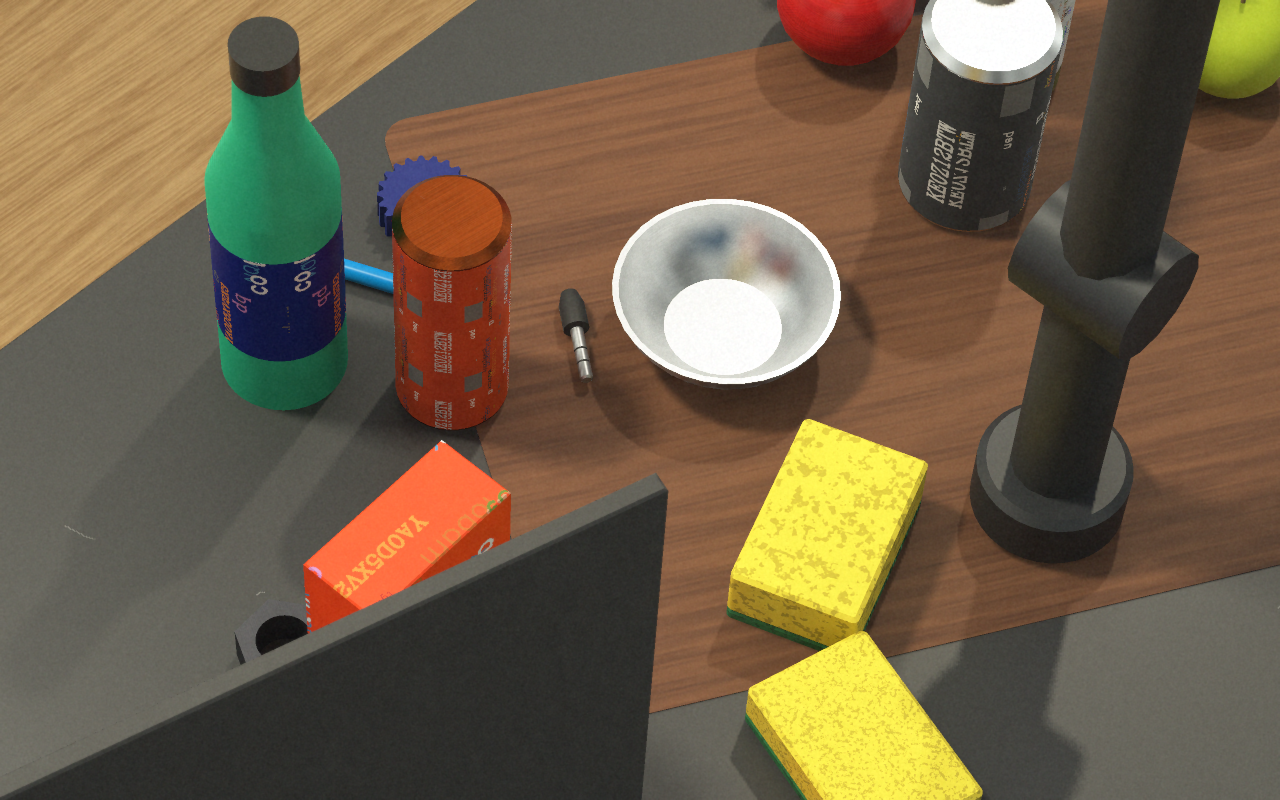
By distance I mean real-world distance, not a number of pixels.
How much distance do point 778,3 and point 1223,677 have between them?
41.4 cm

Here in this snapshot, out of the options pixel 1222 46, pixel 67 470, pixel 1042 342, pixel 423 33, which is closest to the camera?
pixel 1042 342

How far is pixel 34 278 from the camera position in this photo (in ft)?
9.248

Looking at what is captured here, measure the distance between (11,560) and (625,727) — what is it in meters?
0.463

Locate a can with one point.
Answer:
[978, 109]

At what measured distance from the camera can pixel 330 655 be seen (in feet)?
3.798

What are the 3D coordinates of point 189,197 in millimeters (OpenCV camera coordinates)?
(-350, -157, 2869)

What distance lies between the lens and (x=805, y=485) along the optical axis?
167.3 centimetres

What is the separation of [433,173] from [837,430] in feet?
0.814

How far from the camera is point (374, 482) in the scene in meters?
1.709

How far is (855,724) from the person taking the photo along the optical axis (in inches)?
63.59

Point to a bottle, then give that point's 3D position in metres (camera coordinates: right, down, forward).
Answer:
(275, 231), at (-0.159, -0.074, 1.615)

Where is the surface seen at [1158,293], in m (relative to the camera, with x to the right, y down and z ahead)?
(0.217, -0.045, 1.542)

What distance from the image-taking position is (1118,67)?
1.430m

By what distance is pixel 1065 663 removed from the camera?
1.669 m

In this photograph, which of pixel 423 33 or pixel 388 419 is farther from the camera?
pixel 423 33

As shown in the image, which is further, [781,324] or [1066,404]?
[781,324]

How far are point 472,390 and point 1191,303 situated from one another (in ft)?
1.172

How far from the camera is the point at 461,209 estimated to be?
5.352 feet
